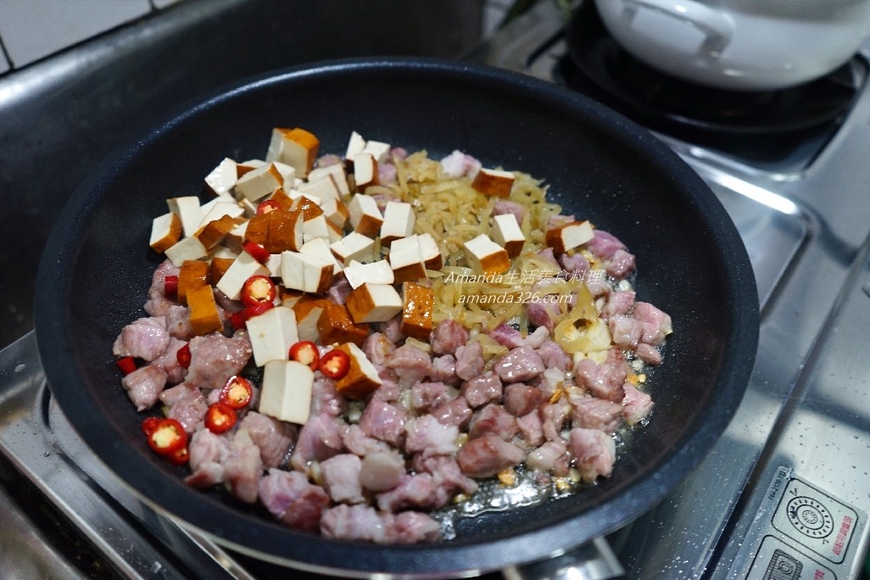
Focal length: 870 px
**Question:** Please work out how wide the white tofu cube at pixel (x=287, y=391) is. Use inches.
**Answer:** roughly 0.8 inches

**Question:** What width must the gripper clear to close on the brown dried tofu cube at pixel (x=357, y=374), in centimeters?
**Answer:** Around 1.8 centimeters across.

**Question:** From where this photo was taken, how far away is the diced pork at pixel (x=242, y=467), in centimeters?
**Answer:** Depth: 33.3 centimeters.

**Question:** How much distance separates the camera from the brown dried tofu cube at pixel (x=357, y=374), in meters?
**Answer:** I'd say 0.359 meters.

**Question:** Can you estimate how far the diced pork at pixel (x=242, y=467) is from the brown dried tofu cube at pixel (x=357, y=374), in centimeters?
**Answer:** 5.9 centimeters or so.

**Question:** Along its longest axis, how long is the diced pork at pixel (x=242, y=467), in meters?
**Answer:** 0.028 meters, roughly.

